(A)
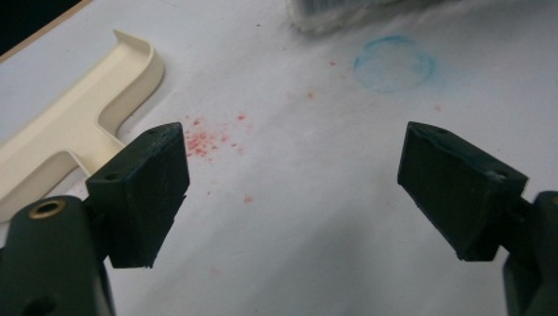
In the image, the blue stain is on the right.
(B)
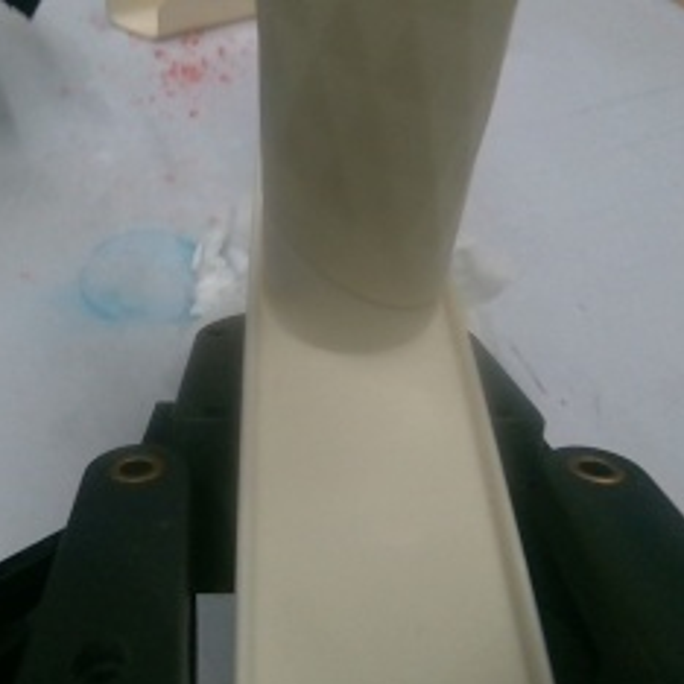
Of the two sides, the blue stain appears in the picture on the left.
